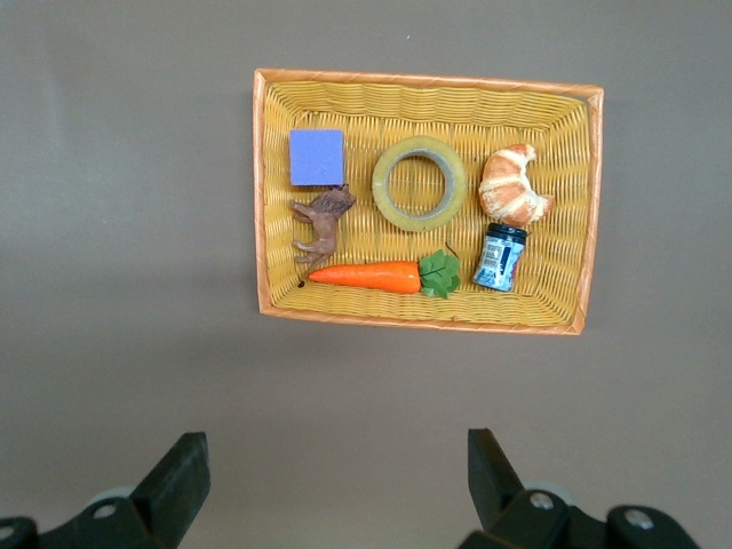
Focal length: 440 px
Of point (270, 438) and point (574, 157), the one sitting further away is point (270, 438).
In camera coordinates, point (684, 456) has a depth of 23.7 in.
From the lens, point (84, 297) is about 23.5 in away.
